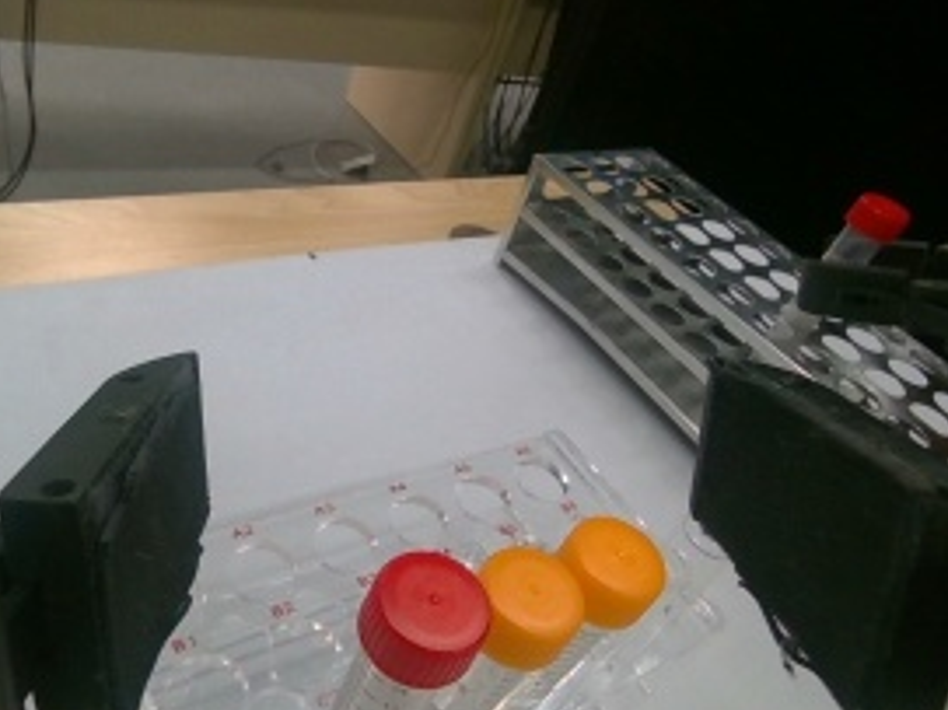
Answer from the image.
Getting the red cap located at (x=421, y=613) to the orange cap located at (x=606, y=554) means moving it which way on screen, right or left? right
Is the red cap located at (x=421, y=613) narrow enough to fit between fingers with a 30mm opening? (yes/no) yes
